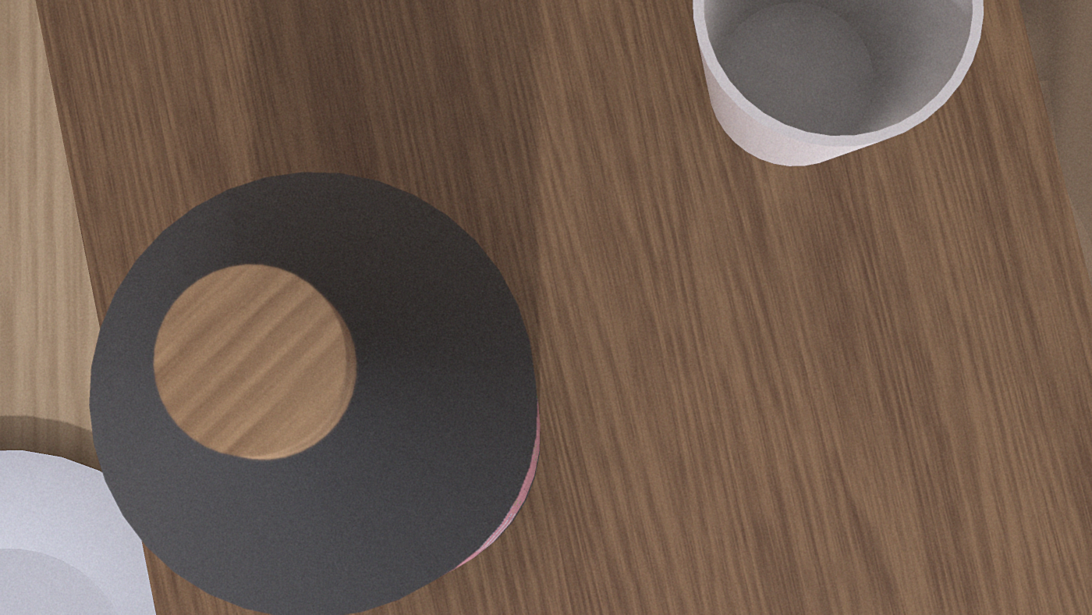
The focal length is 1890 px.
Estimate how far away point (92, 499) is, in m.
0.834
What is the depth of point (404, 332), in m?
0.334
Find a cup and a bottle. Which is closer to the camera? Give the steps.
Cup: at (831, 69), depth ≈ 61.3 cm
Bottle: at (315, 396), depth ≈ 29.4 cm
Comparison: 29.4 < 61.3
Closer: bottle
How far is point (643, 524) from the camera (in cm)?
60.1
